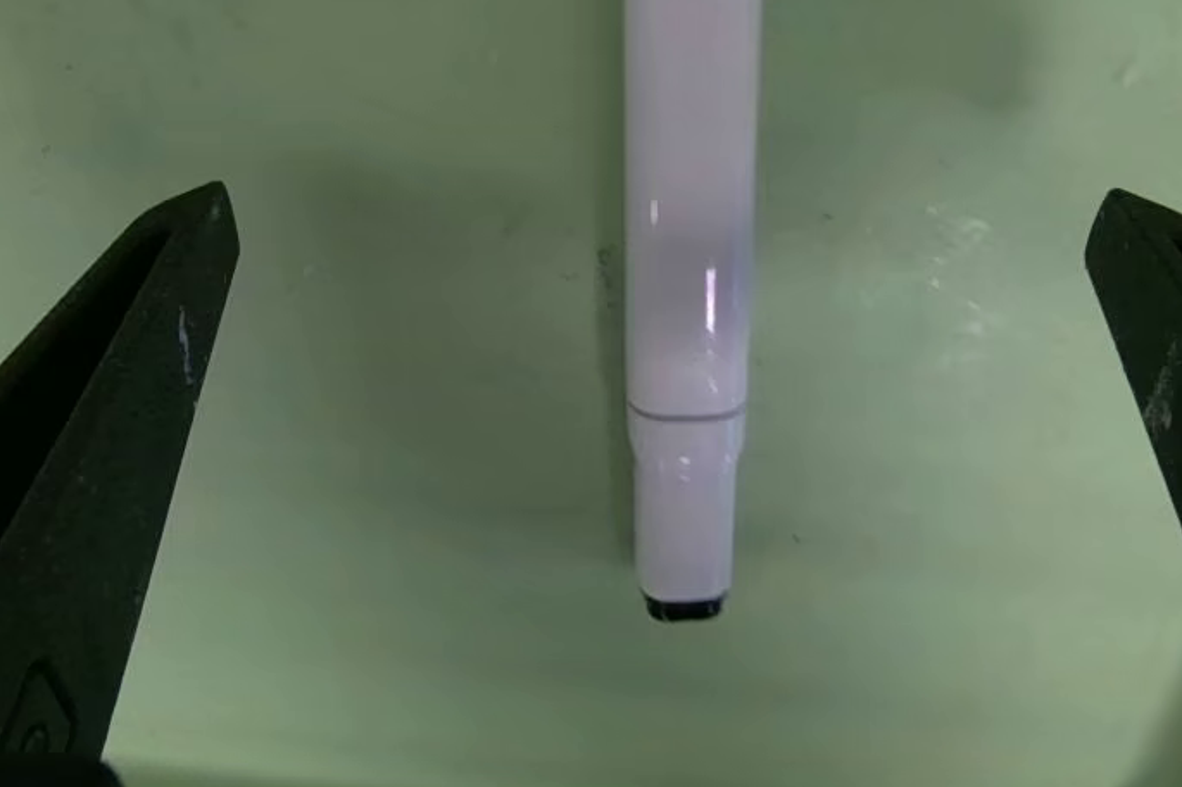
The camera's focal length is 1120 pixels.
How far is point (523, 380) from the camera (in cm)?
16.2
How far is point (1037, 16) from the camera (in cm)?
13.7
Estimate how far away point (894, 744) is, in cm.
18.9
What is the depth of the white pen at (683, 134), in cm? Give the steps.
Physical size ≈ 1.5 cm
Edge pixels: (625, 134), (756, 134)
Size in pixels = 756 − 625 = 131 px
Depth = focal length × physical size / size in pixels = 1120 × 1.5 / 131 = 12.8 cm
